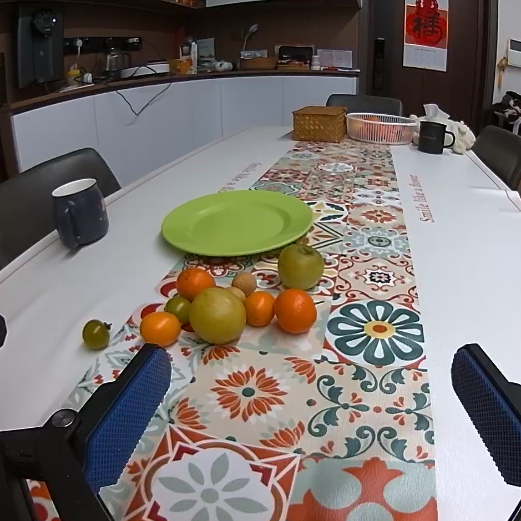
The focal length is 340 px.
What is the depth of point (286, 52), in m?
2.10
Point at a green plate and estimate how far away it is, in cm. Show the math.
Pixel: (239, 221)
Edge pixels: (162, 228), (311, 217)
Size in pixels = √((311 − 162)² + (228 − 217)²) = 149 px
Actual size ≈ 21.5 cm
Depth = focal length × actual size ÷ size in pixels = 340 × 21.5 ÷ 149 = 49.1 cm
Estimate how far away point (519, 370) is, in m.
0.26
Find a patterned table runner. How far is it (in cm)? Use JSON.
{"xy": [283, 459], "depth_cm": 19.5}
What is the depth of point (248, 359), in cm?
27.6
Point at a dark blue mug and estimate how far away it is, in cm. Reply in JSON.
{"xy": [79, 206], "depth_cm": 41.3}
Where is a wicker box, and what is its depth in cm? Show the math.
Pixel: (317, 123)
Edge pixels: (293, 123), (345, 124)
Size in pixels = √((345 − 293)² + (124 − 123)²) = 52 px
Actual size ≈ 17.1 cm
Depth = focal length × actual size ÷ size in pixels = 340 × 17.1 ÷ 52 = 111.8 cm
